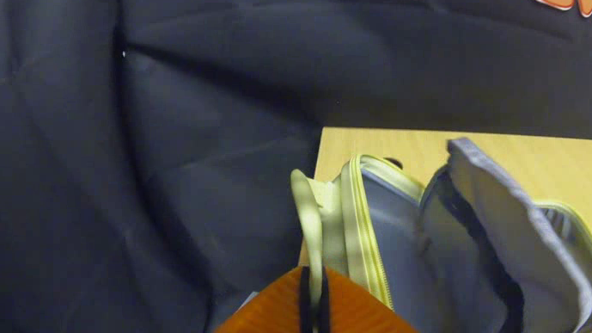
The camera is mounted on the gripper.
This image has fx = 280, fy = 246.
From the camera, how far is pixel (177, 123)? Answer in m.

0.523 m

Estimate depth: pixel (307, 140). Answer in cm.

59.2 cm

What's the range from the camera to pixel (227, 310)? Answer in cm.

79.7 cm

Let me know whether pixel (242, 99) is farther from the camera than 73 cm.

No

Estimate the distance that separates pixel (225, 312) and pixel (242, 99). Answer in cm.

77.0 cm

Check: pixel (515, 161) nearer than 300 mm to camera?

No

